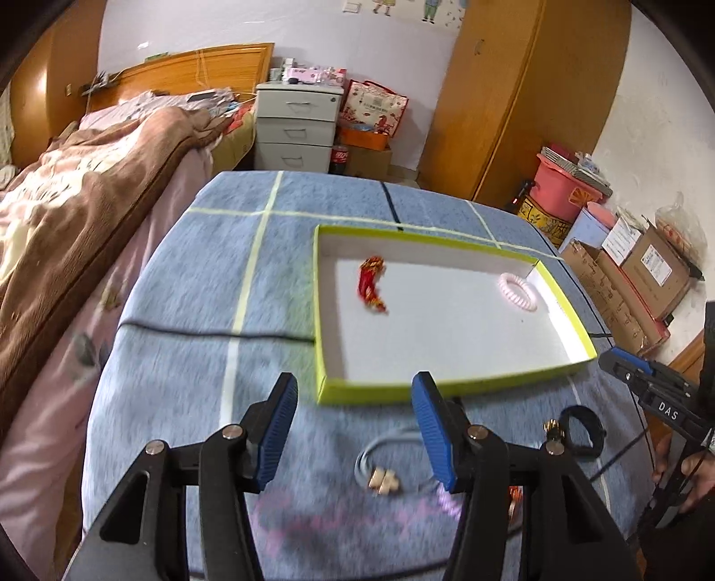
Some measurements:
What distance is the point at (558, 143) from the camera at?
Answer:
76.4 cm.
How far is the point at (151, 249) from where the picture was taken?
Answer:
42.0 cm.
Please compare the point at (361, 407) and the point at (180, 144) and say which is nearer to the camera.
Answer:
The point at (361, 407).
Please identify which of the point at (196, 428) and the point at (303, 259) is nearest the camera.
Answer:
The point at (196, 428).
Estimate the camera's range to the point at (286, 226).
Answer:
27.5 cm.
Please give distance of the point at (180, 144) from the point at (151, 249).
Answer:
31.4 cm.
